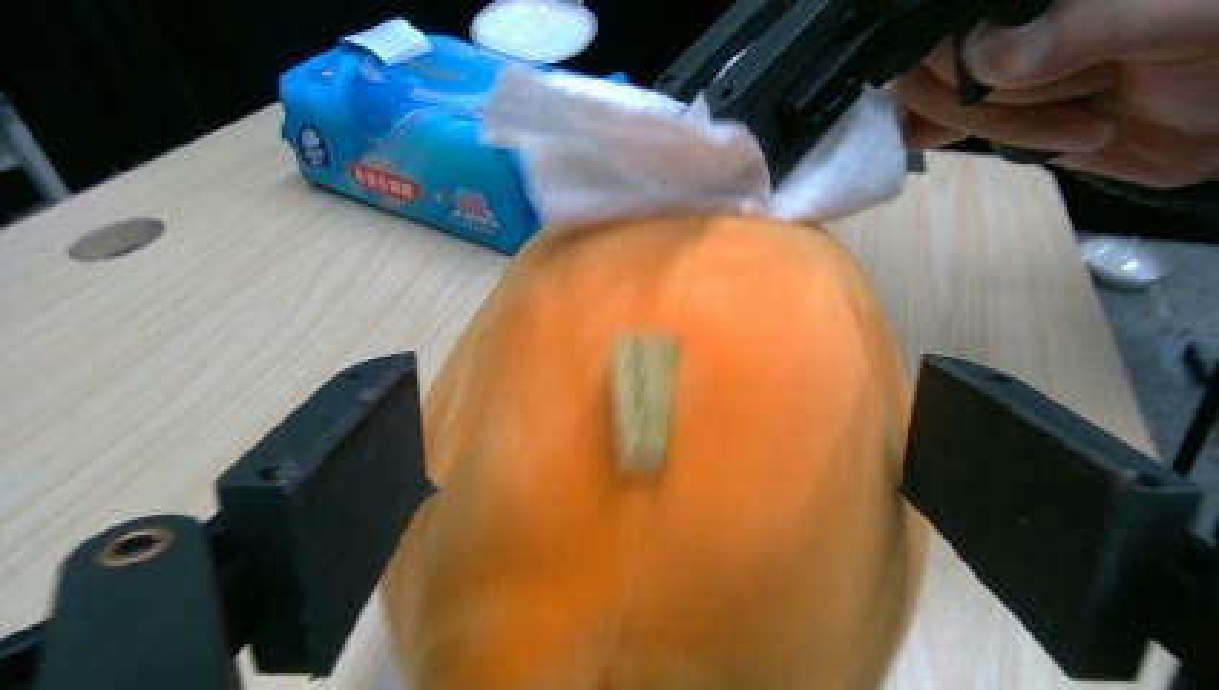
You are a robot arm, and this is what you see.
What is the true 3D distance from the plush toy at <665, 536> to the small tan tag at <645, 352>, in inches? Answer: About 1.1 in apart.
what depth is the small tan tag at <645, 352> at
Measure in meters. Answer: It's roughly 0.099 m from the lens.
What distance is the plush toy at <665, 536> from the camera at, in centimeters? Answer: About 9.4 cm from the camera.
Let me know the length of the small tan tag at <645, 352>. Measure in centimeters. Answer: around 2.2 cm
